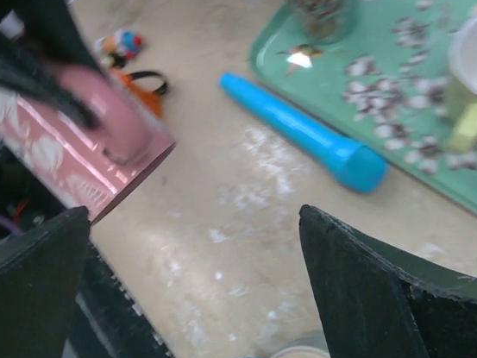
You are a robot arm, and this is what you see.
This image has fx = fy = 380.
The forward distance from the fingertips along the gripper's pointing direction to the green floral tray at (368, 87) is 278 millimetres.
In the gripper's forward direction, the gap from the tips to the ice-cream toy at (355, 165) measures 175 millimetres.
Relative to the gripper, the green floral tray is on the right.
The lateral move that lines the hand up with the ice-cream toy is 162 millimetres right.
